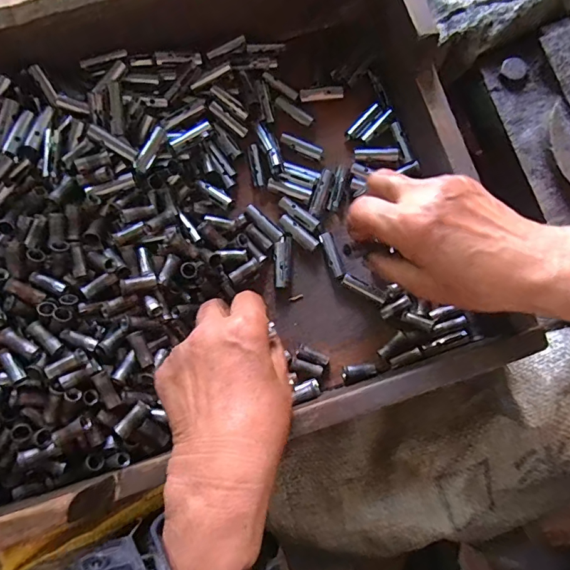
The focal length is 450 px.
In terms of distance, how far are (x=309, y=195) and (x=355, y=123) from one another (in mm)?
74

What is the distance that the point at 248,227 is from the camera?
36.5 centimetres

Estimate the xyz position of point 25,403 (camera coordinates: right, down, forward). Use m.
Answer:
(-0.170, 0.077, 0.294)

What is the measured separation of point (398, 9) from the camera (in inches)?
12.97

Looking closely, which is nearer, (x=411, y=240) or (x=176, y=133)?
(x=411, y=240)

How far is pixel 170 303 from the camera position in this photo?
0.339m

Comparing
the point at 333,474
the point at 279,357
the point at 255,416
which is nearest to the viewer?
the point at 255,416

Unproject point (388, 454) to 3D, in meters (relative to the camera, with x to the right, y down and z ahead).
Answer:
(0.080, 0.132, 0.350)

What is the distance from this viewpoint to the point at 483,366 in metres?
0.298

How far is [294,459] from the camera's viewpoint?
1.150 ft

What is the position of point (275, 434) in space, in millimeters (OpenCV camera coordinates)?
(-5, 83, 248)

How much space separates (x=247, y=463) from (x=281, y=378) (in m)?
0.059

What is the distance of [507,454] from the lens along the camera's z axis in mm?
345

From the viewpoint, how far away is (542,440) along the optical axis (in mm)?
337

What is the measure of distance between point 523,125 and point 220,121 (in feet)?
0.793

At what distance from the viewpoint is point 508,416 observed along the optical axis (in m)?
0.345

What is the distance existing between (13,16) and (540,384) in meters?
0.464

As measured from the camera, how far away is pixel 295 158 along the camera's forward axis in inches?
15.00

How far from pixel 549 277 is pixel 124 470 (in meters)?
0.283

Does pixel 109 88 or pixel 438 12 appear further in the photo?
pixel 438 12

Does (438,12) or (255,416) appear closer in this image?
(255,416)

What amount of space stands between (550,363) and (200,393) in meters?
0.269

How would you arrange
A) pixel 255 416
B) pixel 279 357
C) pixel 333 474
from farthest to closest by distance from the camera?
pixel 333 474, pixel 279 357, pixel 255 416
